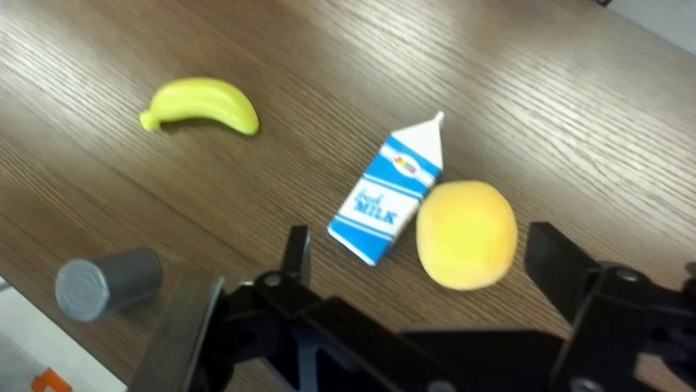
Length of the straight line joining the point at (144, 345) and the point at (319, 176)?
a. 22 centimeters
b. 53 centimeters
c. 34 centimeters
a.
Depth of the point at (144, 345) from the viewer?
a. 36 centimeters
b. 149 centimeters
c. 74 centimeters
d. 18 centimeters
a.
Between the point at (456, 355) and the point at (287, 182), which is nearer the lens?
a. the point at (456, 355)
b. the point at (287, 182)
a.
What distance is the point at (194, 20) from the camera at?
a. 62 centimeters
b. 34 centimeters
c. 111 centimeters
b.
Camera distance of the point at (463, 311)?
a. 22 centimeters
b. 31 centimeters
b.
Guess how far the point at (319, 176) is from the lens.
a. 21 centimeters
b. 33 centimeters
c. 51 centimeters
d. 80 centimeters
b.
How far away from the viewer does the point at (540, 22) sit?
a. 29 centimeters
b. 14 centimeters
a.
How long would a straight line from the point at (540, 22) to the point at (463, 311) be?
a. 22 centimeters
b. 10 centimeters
a.
